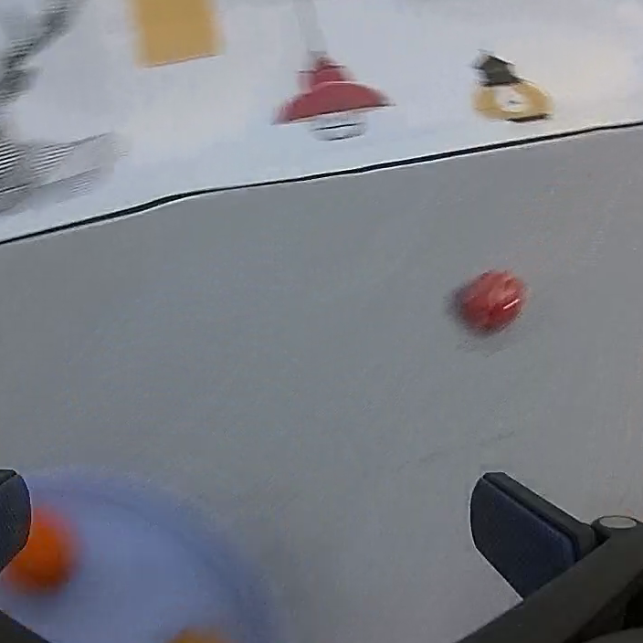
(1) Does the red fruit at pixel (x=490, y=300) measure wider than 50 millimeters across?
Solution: No.
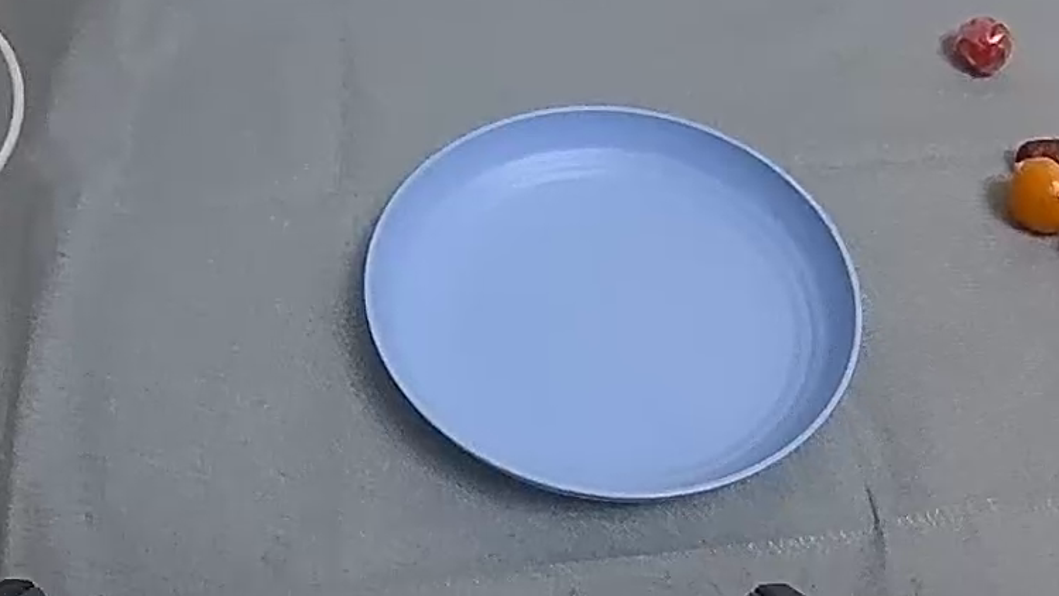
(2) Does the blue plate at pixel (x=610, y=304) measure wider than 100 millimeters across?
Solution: Yes.
